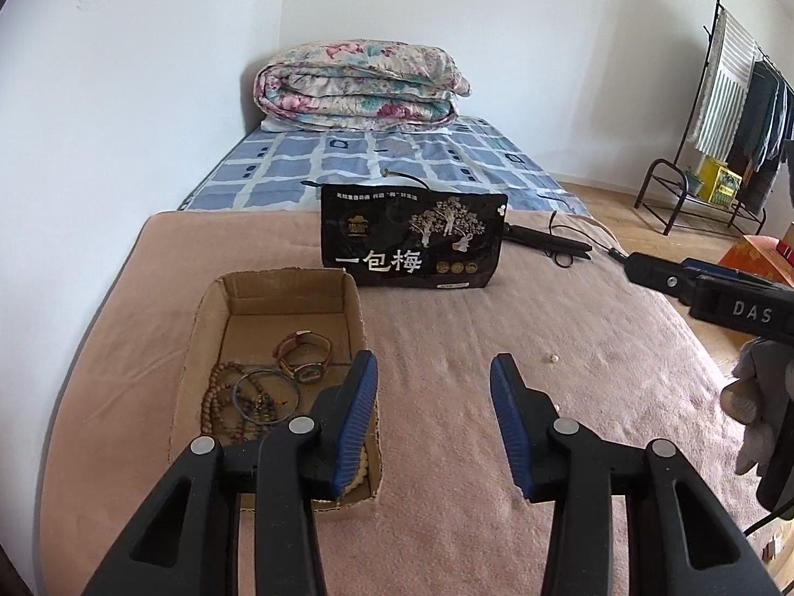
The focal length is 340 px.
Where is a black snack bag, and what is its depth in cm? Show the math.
Position in the image: (404, 236)
Edge pixels: (321, 233), (500, 240)
Span in the image = √((500 - 321)² + (240 - 233)²) = 179 px
Physical span ≈ 23.2 cm
Depth = focal length × physical span / span in the image = 340 × 23.2 / 179 = 44.1 cm
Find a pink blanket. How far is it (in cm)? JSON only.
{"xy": [453, 545], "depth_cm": 21.7}
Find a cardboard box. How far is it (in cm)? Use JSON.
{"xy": [245, 313], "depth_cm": 37.1}
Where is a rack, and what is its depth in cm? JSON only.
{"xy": [676, 184], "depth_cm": 166.9}
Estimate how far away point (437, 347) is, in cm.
39.2
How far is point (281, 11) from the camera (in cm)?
106.7
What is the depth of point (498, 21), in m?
1.287
